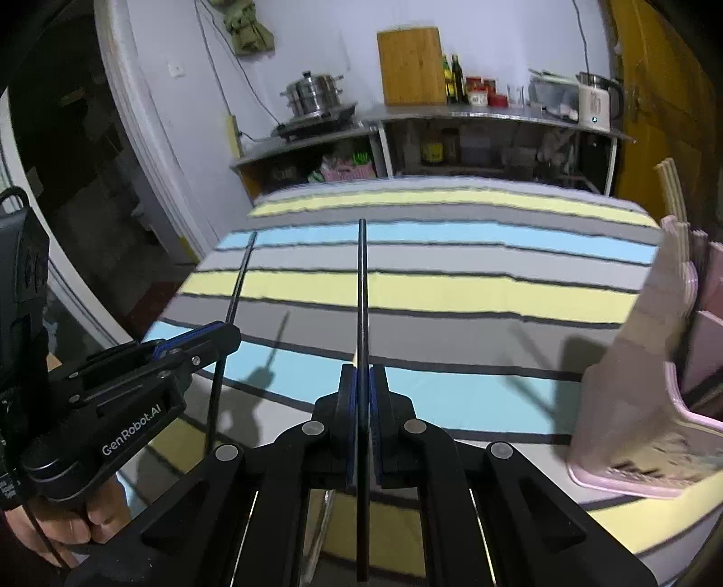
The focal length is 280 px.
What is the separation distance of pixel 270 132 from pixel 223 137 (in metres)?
0.394

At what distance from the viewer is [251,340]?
0.264m

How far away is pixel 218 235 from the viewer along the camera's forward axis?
3.916 ft

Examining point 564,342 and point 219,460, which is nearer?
point 219,460

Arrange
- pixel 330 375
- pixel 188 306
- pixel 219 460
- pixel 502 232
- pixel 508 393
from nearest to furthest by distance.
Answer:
pixel 219 460, pixel 508 393, pixel 330 375, pixel 502 232, pixel 188 306

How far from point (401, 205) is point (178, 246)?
1842mm

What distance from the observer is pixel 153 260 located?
7.049ft

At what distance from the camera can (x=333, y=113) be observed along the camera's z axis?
95.3 centimetres

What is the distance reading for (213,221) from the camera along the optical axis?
45.11 inches

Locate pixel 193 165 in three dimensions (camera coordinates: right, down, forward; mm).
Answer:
(-724, -598, 947)

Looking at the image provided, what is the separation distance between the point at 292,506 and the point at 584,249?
358mm

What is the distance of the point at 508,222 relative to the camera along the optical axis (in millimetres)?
304

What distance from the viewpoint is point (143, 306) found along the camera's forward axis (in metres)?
1.660

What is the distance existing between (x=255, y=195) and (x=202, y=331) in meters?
1.390

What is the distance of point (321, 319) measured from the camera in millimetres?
263

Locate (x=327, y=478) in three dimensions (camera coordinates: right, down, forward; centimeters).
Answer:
(-0.9, 4.9, 6.6)

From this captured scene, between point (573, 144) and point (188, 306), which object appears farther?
point (573, 144)
